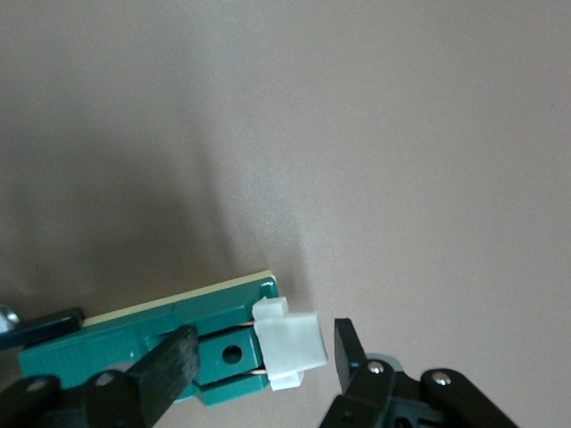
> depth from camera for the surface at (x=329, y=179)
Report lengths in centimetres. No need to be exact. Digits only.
21
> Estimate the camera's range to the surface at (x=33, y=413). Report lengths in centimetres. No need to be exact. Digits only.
9
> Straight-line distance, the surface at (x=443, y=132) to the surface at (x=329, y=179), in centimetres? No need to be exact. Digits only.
8
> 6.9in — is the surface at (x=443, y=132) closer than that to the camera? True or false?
False
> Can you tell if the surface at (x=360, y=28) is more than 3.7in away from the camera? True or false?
True
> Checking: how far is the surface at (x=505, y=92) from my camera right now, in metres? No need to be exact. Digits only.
0.23
